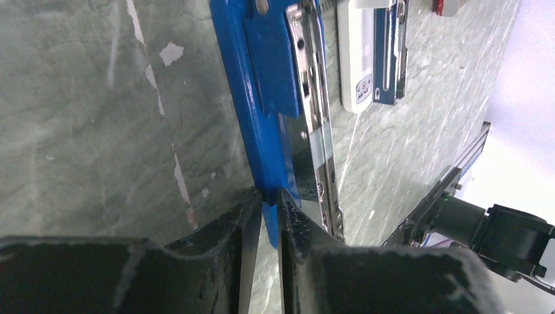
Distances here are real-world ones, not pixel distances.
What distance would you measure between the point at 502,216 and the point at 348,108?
0.343 meters

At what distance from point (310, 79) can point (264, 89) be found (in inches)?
0.75

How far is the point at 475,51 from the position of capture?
0.355 metres

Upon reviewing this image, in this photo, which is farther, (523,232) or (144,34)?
(523,232)

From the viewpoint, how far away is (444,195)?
43.7 centimetres

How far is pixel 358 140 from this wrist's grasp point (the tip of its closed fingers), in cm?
9.9

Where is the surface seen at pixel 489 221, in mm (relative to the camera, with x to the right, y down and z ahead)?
(293, 86, 384)

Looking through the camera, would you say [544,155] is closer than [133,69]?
No

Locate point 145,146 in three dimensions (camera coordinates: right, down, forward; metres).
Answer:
(-0.048, -0.004, 0.102)

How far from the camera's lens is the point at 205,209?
0.132 metres

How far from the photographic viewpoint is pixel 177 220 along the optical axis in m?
0.123

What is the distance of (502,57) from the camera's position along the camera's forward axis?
0.478 meters

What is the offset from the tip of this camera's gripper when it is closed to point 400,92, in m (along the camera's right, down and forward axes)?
(0.078, -0.056, 0.015)

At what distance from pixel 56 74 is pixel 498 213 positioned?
19.04 inches

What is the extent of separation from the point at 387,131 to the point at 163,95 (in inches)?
7.82

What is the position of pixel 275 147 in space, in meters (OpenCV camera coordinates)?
(0.000, -0.005, 0.132)

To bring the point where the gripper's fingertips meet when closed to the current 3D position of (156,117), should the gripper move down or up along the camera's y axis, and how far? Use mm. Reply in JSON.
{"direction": "up", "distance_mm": 32}

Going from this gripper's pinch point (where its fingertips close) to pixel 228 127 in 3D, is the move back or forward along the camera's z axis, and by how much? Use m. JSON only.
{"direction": "back", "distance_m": 0.024}

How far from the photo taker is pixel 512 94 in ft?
1.806

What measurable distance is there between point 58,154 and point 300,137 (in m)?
0.085

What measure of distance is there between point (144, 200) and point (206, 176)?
27mm

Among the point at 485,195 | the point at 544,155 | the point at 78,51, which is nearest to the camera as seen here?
the point at 78,51

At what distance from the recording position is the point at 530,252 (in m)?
0.338

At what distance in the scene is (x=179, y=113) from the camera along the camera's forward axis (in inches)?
4.23

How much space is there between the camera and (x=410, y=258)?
3.3cm

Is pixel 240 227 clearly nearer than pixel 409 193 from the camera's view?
Yes

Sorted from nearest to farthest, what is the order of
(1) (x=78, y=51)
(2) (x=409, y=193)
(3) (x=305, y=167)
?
(1) (x=78, y=51), (3) (x=305, y=167), (2) (x=409, y=193)
